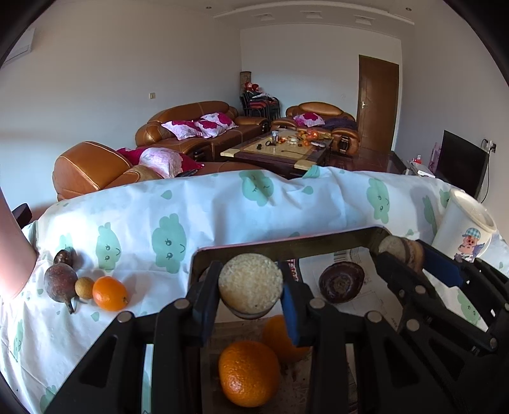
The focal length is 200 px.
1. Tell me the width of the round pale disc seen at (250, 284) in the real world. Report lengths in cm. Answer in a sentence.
Edge to edge, the round pale disc seen at (250, 284) spans 3.4 cm.
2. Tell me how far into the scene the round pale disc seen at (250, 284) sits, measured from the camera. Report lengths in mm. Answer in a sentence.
The camera sees the round pale disc seen at (250, 284) at a depth of 95 mm.
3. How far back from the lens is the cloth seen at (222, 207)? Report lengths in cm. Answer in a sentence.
The camera sees the cloth seen at (222, 207) at a depth of 21.7 cm.
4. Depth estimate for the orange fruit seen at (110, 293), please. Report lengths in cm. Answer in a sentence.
Along the camera's viewing axis, the orange fruit seen at (110, 293) is 14.2 cm out.
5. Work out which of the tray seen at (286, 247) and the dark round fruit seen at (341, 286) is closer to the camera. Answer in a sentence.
Of the tray seen at (286, 247) and the dark round fruit seen at (341, 286), the lower depth value goes to the dark round fruit.
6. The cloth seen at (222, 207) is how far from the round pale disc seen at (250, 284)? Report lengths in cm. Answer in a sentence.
The estimated distance from the cloth seen at (222, 207) to the round pale disc seen at (250, 284) is 13.3 cm.
